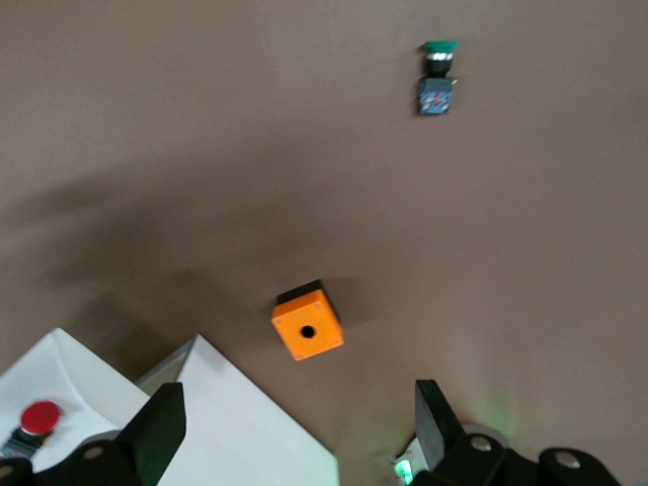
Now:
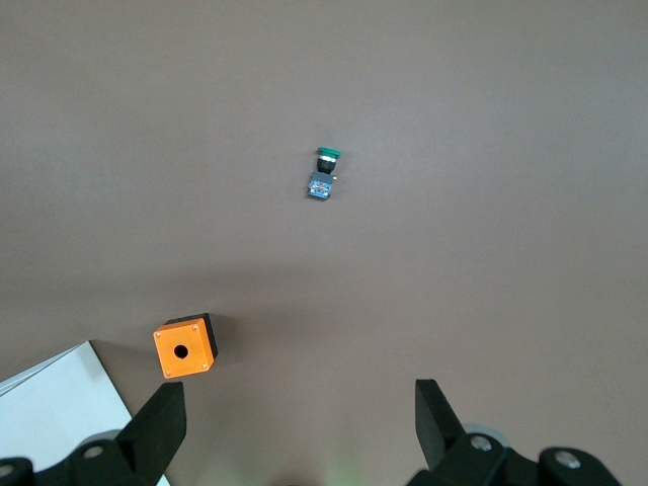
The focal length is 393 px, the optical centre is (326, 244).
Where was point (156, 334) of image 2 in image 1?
[276, 320]
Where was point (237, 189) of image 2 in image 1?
[324, 127]
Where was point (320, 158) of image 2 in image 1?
[430, 58]
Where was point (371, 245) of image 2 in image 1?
[506, 159]
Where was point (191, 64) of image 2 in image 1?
out of view
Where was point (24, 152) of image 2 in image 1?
[55, 143]
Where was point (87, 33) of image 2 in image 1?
out of view
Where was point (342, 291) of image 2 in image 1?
[475, 222]
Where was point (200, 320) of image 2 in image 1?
[318, 292]
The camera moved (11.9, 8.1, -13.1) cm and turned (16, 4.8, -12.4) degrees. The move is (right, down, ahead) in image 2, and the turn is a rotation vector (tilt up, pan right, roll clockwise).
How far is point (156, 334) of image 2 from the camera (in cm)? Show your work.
Same point in image 1: (276, 320)
Lens distortion: small
Corrected for the turn = (276, 320) rotated by (-16, -4.8, 12.4) degrees = (206, 427)
Disparity in y = 427 - 334 = 93 px
Pixels from centre = 427 - 244 = 183 px
Depth = (focal length × move down - pixels from centre × move ahead) / disparity = (393 × 8.1 - 183 × (-13.1)) / 93 = (3183.3 - (-2397.3)) / 93 = 5580.6 / 93 = 60.0 cm
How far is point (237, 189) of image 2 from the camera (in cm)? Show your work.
Same point in image 1: (324, 127)
Lens distortion: small
Corrected for the turn = (324, 127) rotated by (-16, -4.8, 12.4) degrees = (304, 238)
Disparity in x = 304 - 237 = 67 px
Pixels from centre = 304 - 326 = -22 px
Depth = (focal length × move right - pixels from centre × move ahead) / disparity = (393 × 11.9 - (-22) × (-13.1)) / 67 = (4676.7 - 288.2) / 67 = 4388.5 / 67 = 65.5 cm
